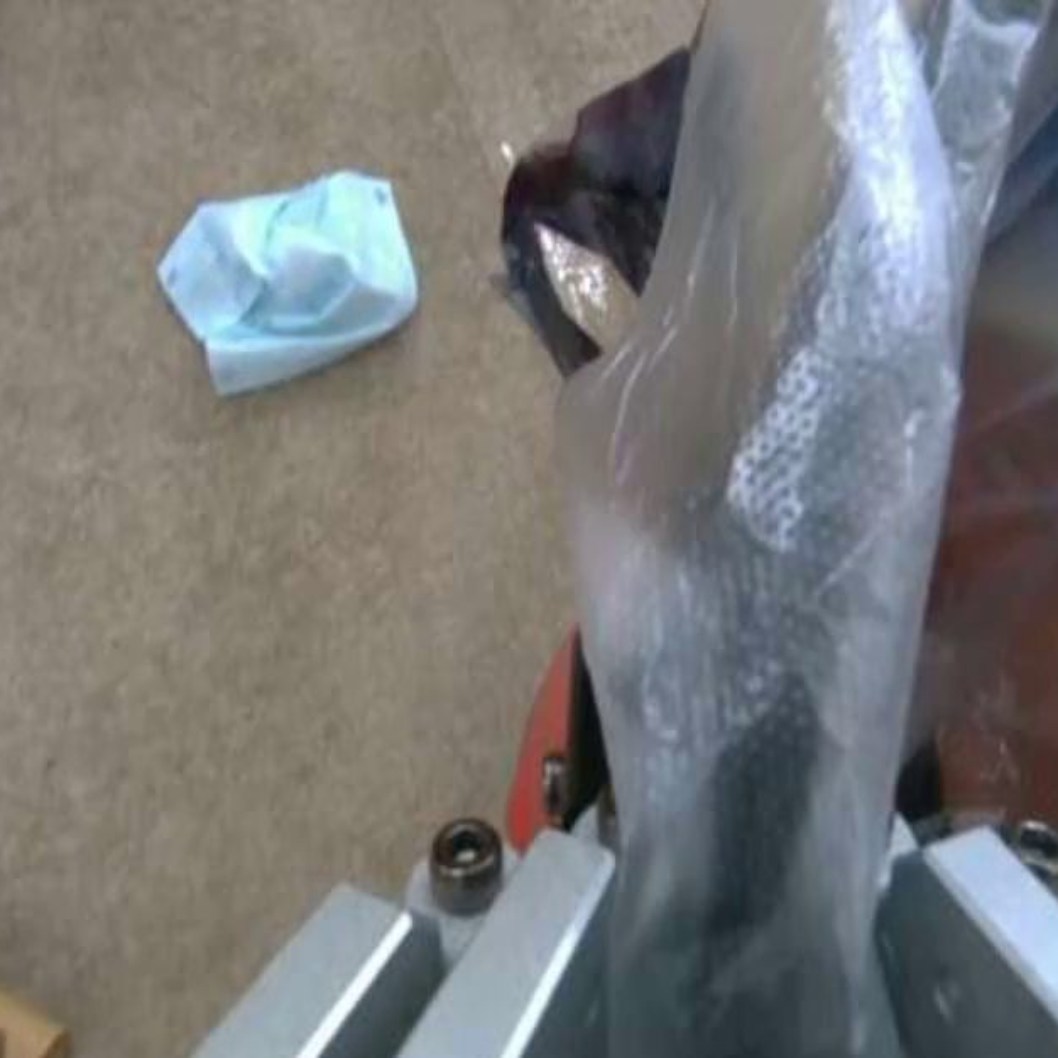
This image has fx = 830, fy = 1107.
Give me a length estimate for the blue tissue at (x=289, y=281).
Lengthwise, the blue tissue at (x=289, y=281) comes in at around 123 millimetres.
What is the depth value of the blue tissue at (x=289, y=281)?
Seen from the camera, the blue tissue at (x=289, y=281) lies at a depth of 405 millimetres.
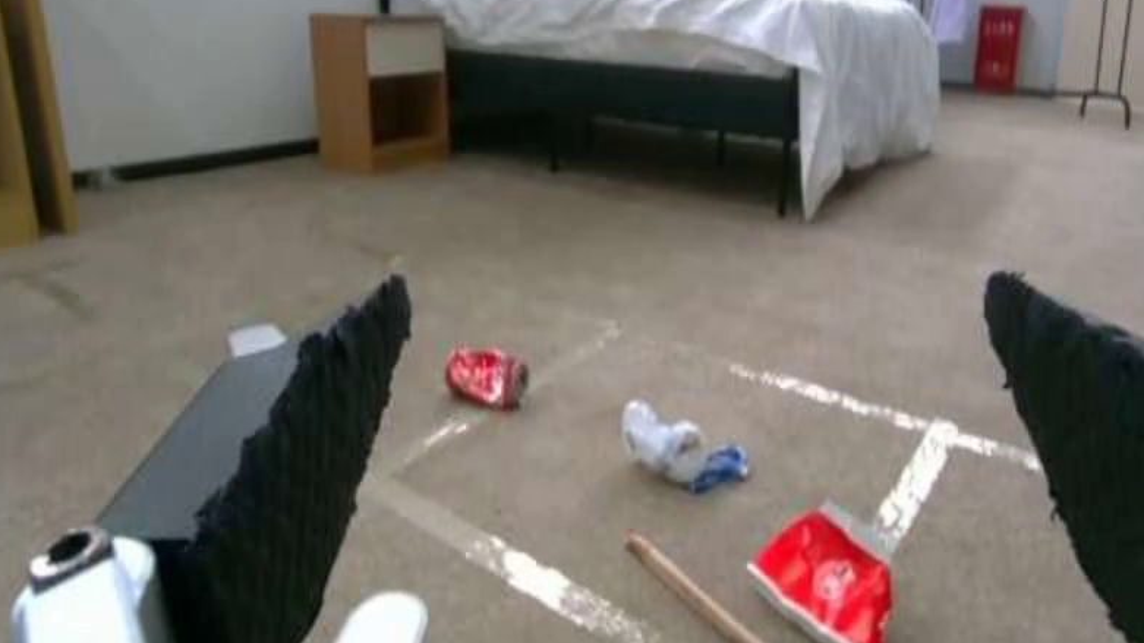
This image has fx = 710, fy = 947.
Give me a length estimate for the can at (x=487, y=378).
Lengthwise, the can at (x=487, y=378) comes in at around 141 millimetres.
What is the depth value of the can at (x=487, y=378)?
Seen from the camera, the can at (x=487, y=378) lies at a depth of 1180 millimetres.
